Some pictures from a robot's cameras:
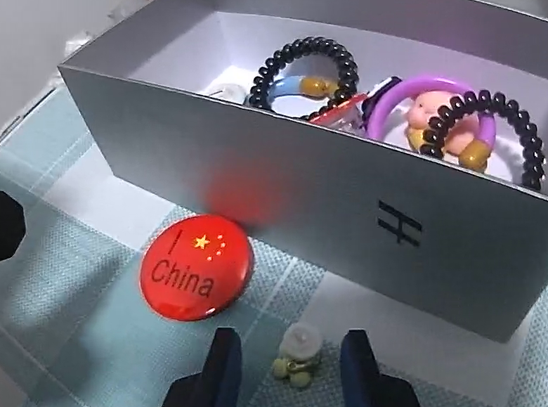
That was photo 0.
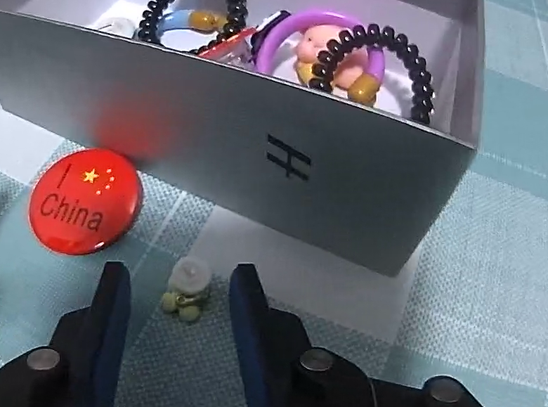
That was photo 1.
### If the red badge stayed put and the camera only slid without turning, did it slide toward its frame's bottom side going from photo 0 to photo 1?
yes

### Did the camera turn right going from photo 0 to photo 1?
yes

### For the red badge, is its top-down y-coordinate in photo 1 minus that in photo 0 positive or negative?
negative

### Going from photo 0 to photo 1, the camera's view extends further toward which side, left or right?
right

